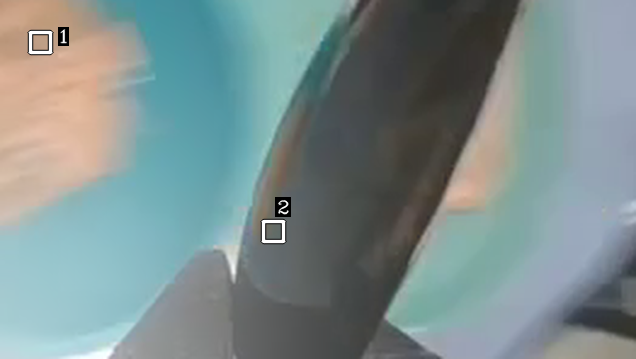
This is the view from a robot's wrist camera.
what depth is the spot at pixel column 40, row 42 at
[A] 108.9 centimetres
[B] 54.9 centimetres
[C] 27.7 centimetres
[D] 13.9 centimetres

C

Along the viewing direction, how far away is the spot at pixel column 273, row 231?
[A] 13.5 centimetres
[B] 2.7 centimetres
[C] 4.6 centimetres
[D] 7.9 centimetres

D

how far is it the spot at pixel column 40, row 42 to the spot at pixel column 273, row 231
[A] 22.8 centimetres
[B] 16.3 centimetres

A

